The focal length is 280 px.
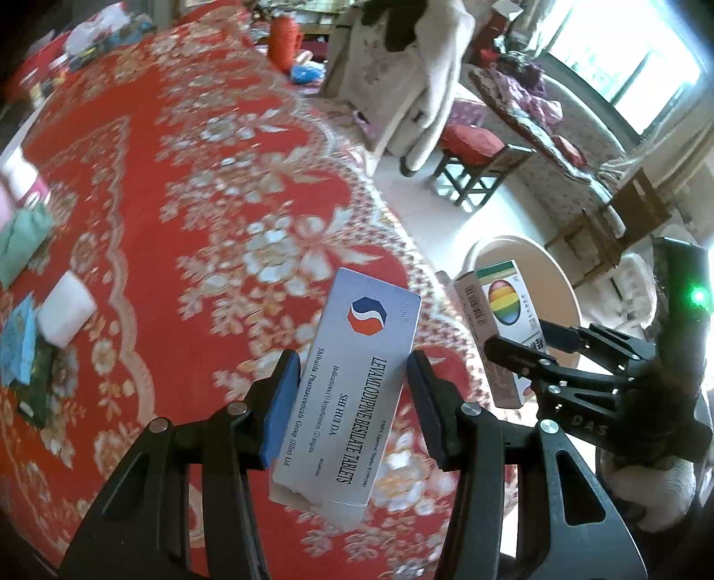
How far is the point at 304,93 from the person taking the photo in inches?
34.64

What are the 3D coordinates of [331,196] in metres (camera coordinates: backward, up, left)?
(-0.261, 0.094, 0.021)

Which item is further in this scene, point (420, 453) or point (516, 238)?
point (516, 238)

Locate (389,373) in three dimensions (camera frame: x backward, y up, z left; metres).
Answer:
(-0.114, -0.035, -0.016)

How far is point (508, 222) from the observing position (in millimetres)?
1532

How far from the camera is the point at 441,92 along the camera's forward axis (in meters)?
0.515

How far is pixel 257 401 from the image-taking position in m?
0.080

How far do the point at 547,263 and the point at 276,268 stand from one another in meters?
0.441

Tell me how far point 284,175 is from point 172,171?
130 mm

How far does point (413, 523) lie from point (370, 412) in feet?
0.477

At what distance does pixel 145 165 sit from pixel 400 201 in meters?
1.247

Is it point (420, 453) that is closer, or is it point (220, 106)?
point (420, 453)

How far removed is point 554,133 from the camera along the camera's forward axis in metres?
1.704

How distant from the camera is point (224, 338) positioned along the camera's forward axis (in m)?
0.185

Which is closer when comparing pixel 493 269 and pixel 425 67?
pixel 493 269

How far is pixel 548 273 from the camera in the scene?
39.9 cm

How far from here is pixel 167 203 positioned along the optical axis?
0.218 meters

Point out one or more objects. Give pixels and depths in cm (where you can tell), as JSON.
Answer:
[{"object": "green cloth", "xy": [23, 236]}, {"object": "red flowered tablecloth", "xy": [201, 187], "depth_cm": 23.4}, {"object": "bin", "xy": [536, 263], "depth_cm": 40.6}, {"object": "white block", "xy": [64, 308]}, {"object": "blue packet", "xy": [18, 340]}, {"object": "white-blue tablet box", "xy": [352, 383], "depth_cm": 10.9}]
